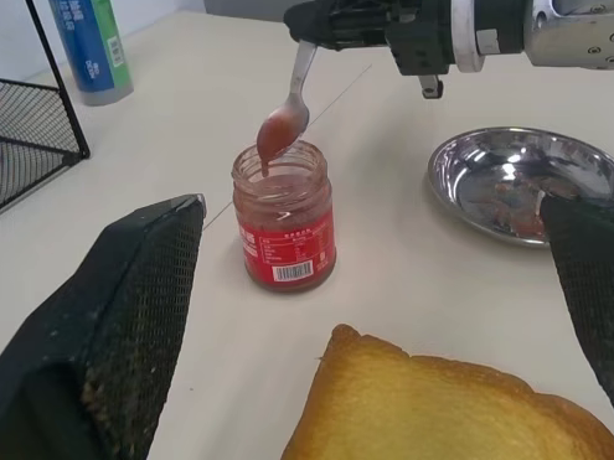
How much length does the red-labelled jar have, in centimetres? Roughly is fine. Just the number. 8
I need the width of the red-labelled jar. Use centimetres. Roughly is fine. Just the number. 5
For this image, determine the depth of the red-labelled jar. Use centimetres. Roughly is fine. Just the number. 27
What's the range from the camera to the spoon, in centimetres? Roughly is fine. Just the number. 29
